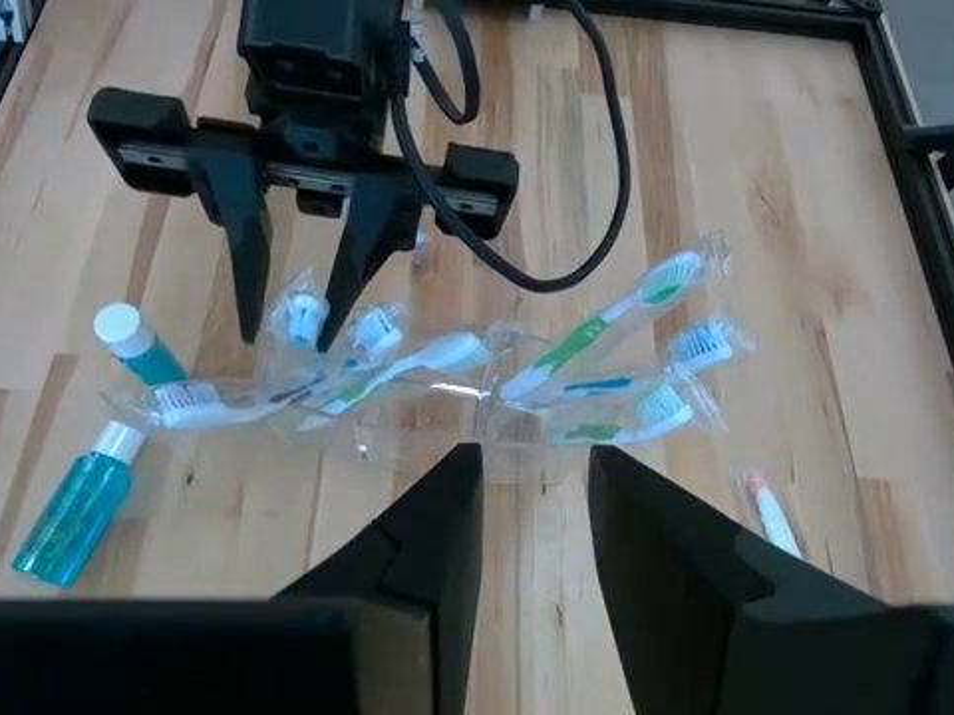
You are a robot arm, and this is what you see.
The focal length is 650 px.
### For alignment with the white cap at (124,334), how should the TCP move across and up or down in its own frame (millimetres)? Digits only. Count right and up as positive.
-187, -45

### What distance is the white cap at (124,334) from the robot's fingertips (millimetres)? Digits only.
283

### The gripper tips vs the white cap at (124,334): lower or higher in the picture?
Lower

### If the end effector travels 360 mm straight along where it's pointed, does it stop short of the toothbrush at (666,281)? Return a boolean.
False

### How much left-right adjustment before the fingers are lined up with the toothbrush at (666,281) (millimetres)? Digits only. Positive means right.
67

